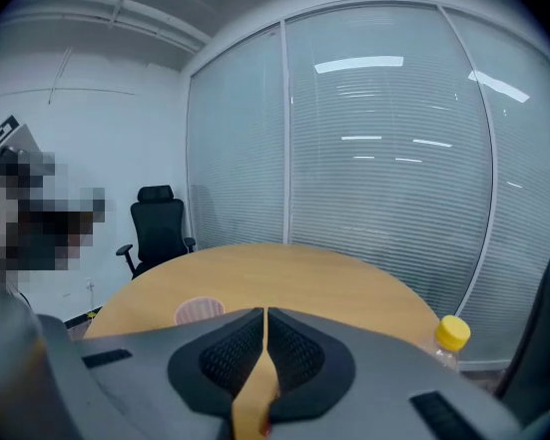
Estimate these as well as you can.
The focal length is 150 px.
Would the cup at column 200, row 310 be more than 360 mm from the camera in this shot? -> no
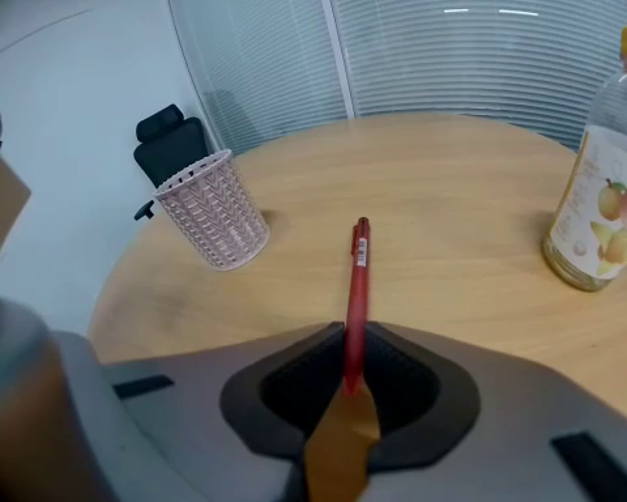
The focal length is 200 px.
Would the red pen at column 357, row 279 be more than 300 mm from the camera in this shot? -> no
